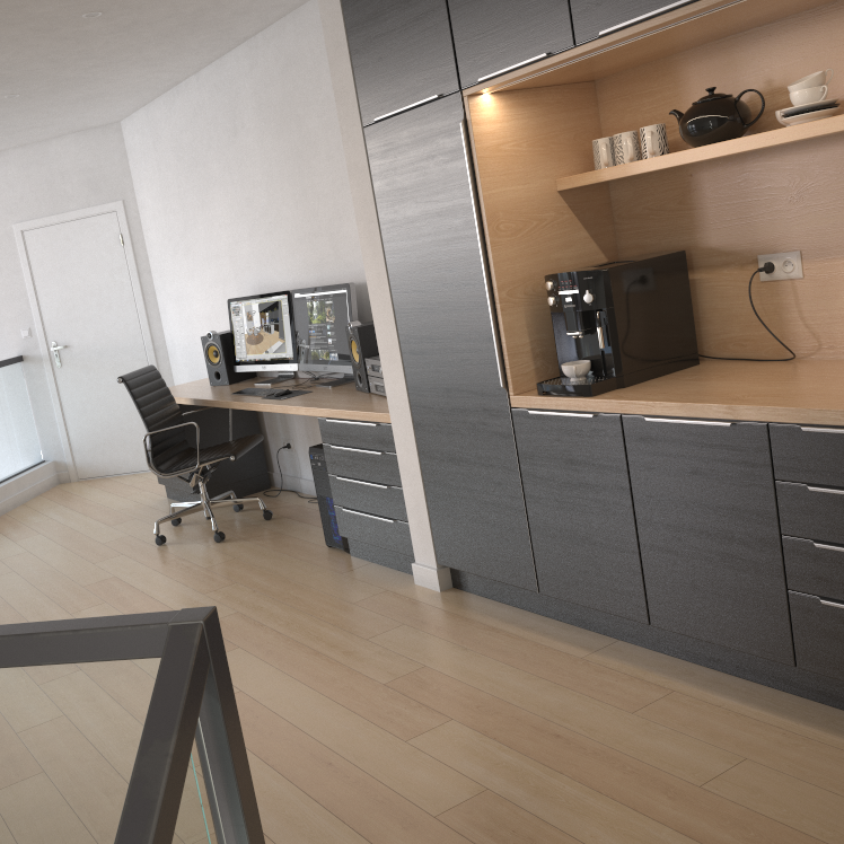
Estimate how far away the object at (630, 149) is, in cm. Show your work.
Edges: (593, 155), (666, 137)
Real size ≈ 25.4 cm
Size in the image = √((666 − 593)² + (155 − 137)²) = 75 px
Focal length ≈ 1000 px
Distance = focal length × real size ÷ size in the image = 1000 × 25.4 ÷ 75 = 338.7 cm
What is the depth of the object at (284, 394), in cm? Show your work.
Edges: (263, 397), (311, 391)
Real size ≈ 25.6 cm
Size in the image = √((311 − 263)² + (397 − 391)²) = 48 px
Distance = focal length × real size ÷ size in the image = 1000 × 25.6 ÷ 48 = 533.3 cm
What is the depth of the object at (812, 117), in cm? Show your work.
Edges: (778, 121), (838, 111)
Real size ≈ 16.8 cm
Size in the image = √((838 − 778)² + (121 − 111)²) = 61 px
Distance = focal length × real size ÷ size in the image = 1000 × 16.8 ÷ 61 = 275.4 cm
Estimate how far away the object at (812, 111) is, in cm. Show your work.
Edges: (776, 118), (841, 106)
Real size ≈ 18.3 cm
Size in the image = √((841 − 776)² + (118 − 106)²) = 66 px
Distance = focal length × real size ÷ size in the image = 1000 × 18.3 ÷ 66 = 277.3 cm
